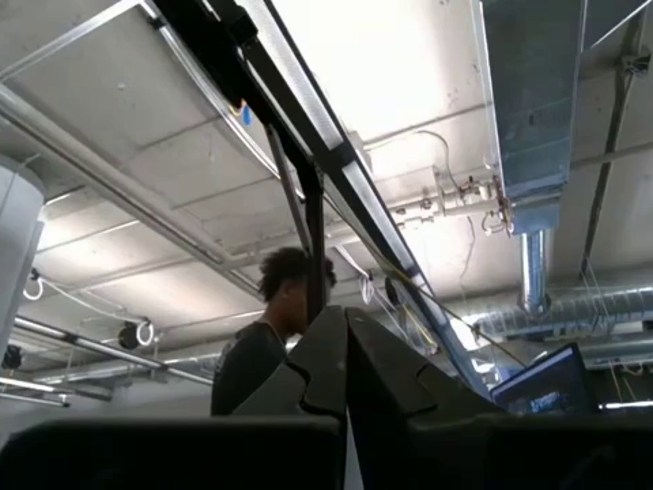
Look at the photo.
How far into the scene is the spot at (588, 240), counting from the camera?
a) 11.0 feet
b) 40.9 feet
c) 21.3 feet
d) 5.7 feet
a
Depth to the spot at (427, 406), please.
a) 0.4 feet
b) 0.1 feet
c) 0.2 feet
d) 0.7 feet
c
Please verify whether the lens is less than 4 feet from the spot at (106, 52).
a) Yes
b) No
b
Estimate depth: the spot at (321, 349).
0.3 feet
In the actual world, the spot at (493, 79) is how far from the spot at (321, 349)?
a) 14.3 feet
b) 6.6 feet
b
Find the distance between the spot at (493, 79) and the camera.
a) 6.0 feet
b) 3.7 feet
a
Work out how far the spot at (106, 52) is from the spot at (588, 240).
a) 6.0 feet
b) 11.1 feet
c) 20.4 feet
b
which is nearer, the spot at (489, 242) or the spot at (535, 403)
a) the spot at (535, 403)
b) the spot at (489, 242)
a
